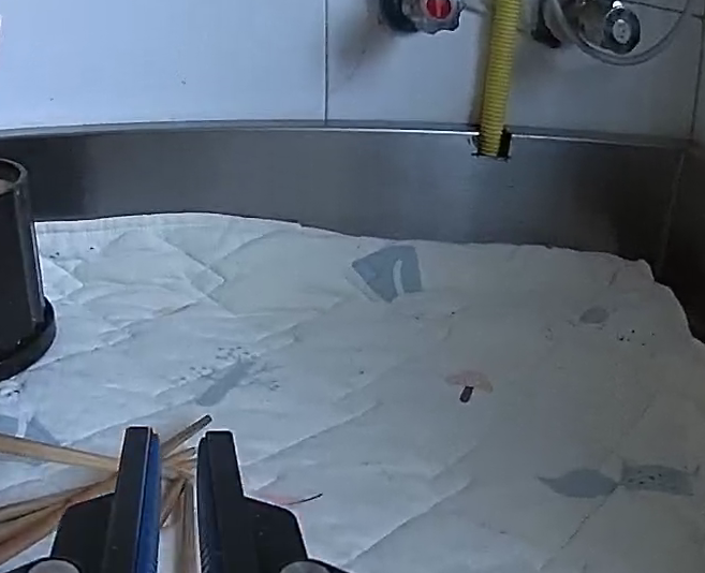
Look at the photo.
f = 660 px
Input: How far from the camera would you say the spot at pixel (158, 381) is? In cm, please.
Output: Approx. 35 centimeters
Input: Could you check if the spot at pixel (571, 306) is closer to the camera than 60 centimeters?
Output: Yes
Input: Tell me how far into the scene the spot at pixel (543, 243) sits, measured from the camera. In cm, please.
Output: Approx. 50 centimeters
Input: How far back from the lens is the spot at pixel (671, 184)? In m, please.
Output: Approx. 0.50 meters
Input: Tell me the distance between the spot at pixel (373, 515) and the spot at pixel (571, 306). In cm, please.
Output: Approx. 23 centimeters
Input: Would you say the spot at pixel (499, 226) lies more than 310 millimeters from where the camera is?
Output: Yes
